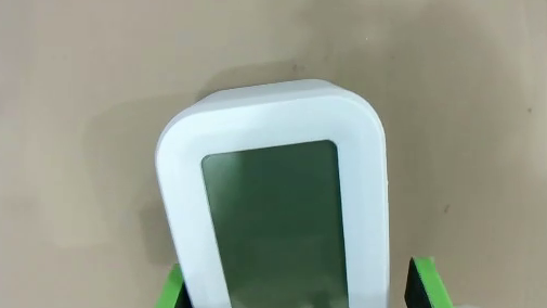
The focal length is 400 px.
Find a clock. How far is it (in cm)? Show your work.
Location: (276, 228)
Edges: (175, 244), (388, 237)
Apparent size = √((388 − 175)² + (244 − 237)²) = 213 px
Real size ≈ 6.9 cm
Depth = focal length × real size ÷ apparent size = 400 × 6.9 ÷ 213 = 13.0 cm
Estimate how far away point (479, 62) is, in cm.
15.2
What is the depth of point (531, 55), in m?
0.15
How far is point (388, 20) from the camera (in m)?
0.15
